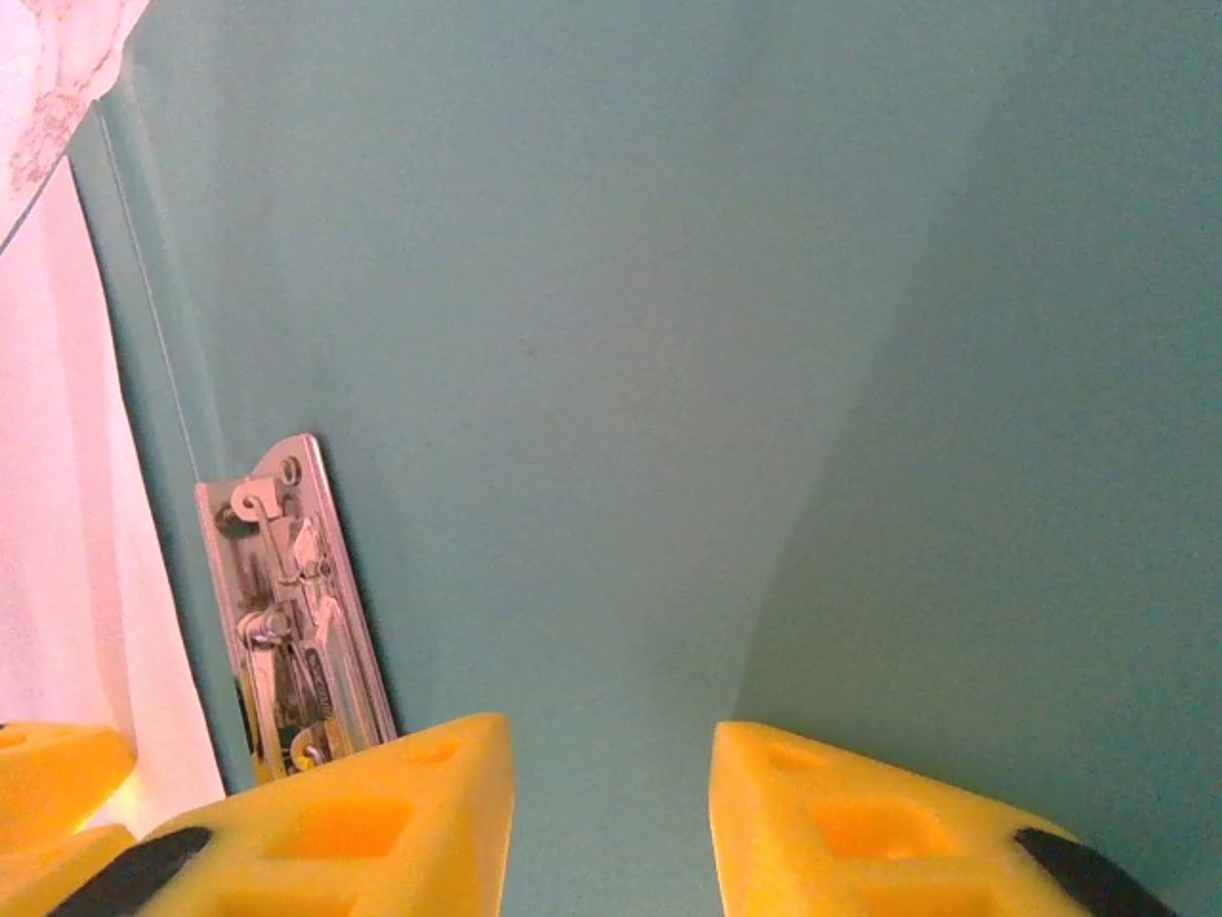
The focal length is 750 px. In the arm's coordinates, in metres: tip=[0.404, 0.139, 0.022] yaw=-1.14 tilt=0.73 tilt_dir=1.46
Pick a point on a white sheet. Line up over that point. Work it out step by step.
White sheet: at (90, 640)
Spot straight below the gripper: (653, 732)
Gap right in the picture: about -0.208 m
Gap up in the picture: about -0.028 m, after correcting for the viewing angle (in raw pixels, the point is above the landing spot)
Picture right, in the arm's axes = (cos(yaw), sin(yaw)) = (cos(-1.14), sin(-1.14)) = (0.418, -0.909)
Picture up, in the arm's axes = (-sin(yaw), cos(yaw)) = (0.909, 0.418)
Move = gap right * picture right + gap up * picture up = -0.208 * (0.418, -0.909) + (-0.028) * (0.909, 0.418) = (-0.112, 0.177) m
Goal = tip + move = (0.404, 0.139) + (-0.112, 0.177) = (0.292, 0.316) m
Length of the move = sqrt((-0.112)^2 + 0.177^2) = 0.209 m
Lined up before moving (within 0.02 m)? 0.209 >= 0.02, so no
